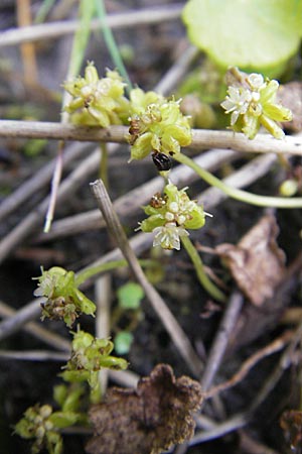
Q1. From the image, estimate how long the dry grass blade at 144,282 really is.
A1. 0.026 metres

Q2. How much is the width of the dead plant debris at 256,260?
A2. 0.008 metres

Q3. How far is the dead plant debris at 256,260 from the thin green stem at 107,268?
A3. 0.019 metres

